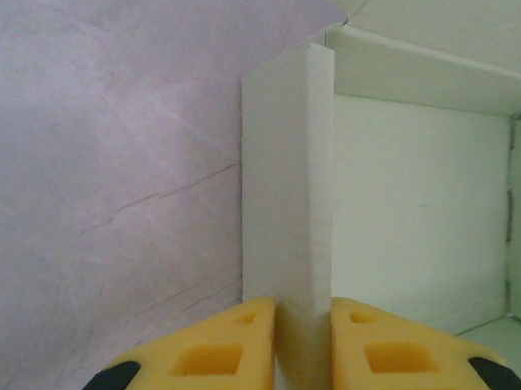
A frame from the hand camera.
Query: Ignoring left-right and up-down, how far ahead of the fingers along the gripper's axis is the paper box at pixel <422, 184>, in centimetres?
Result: ~7.1 centimetres
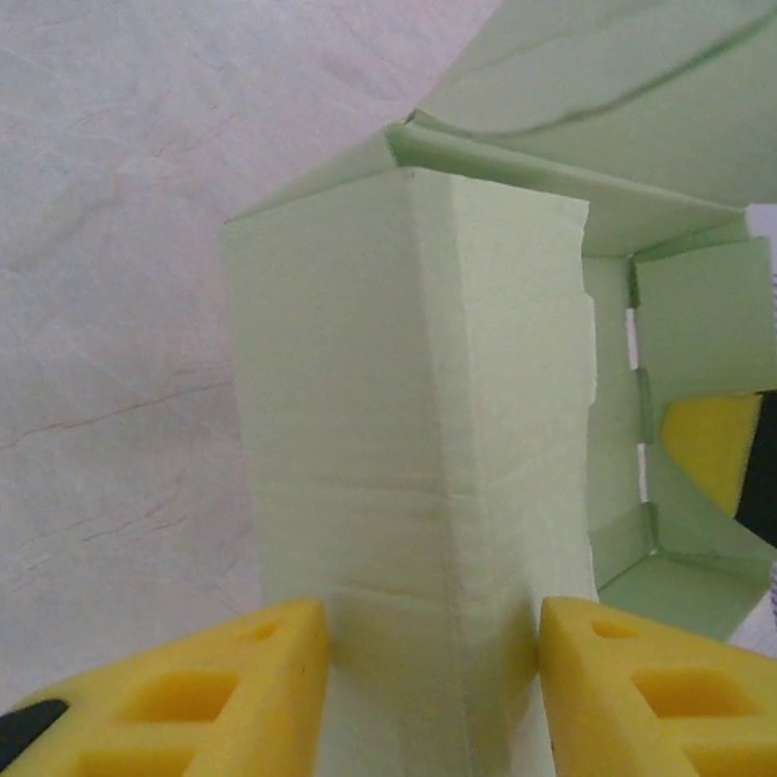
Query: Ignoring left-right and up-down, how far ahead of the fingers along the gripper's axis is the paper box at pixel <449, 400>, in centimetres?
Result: ~1.0 centimetres
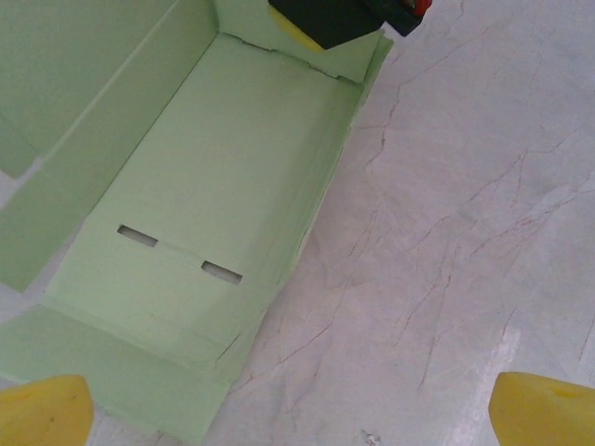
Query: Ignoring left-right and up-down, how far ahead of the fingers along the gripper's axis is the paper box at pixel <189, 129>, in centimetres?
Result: ~16.3 centimetres
